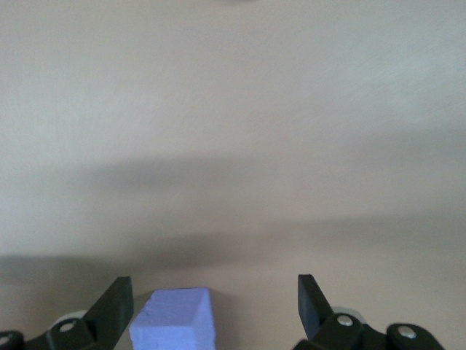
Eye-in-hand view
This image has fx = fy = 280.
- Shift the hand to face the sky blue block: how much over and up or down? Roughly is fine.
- Go 2 inches to the left and 3 inches down.
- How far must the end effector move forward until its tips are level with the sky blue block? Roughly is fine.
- 3 inches more.
